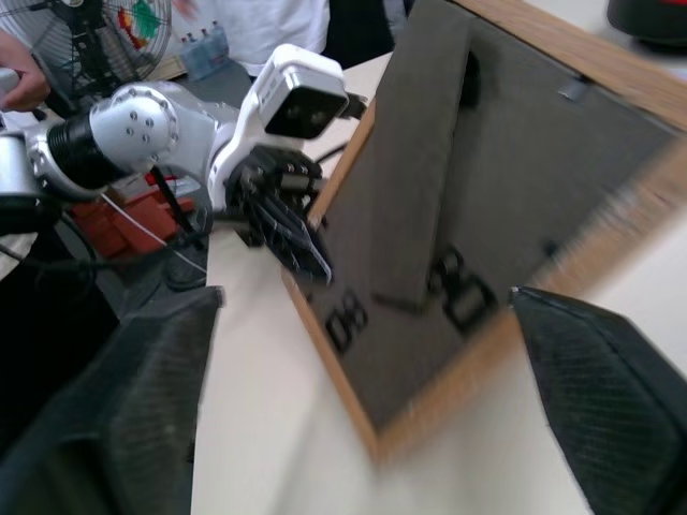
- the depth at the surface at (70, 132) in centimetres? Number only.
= 30.5
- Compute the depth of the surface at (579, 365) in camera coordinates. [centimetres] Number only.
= 7.5
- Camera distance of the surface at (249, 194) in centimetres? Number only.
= 25.7
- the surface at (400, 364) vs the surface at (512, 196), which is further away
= surface at (400, 364)
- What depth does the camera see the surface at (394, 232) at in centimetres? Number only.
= 18.8
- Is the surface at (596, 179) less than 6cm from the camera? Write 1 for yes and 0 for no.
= 0
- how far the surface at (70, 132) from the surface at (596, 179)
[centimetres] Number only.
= 33.4
